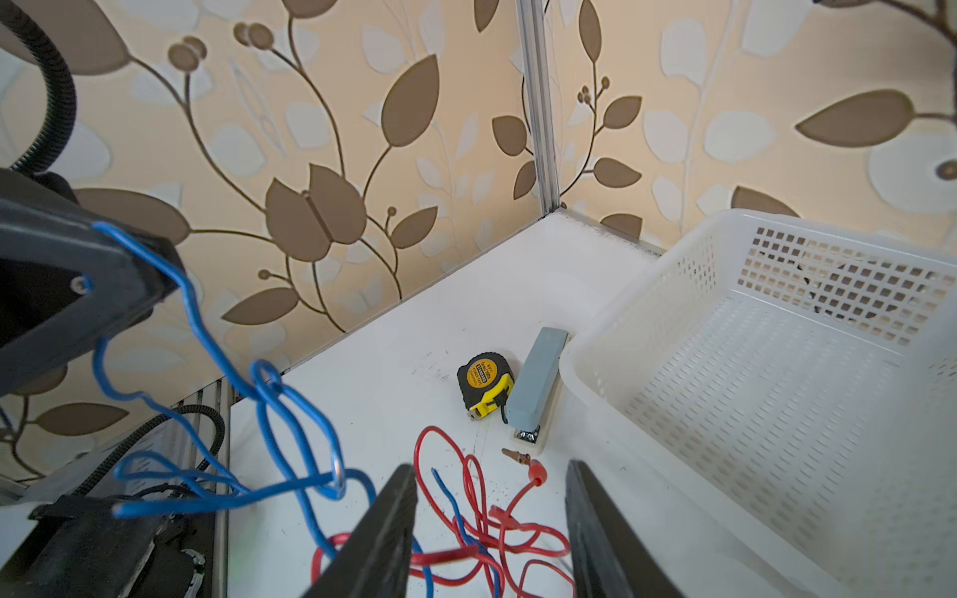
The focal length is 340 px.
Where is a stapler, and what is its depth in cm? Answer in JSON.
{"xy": [537, 377], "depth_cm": 37.8}
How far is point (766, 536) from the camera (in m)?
0.21
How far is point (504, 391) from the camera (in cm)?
41.4
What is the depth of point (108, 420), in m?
0.52
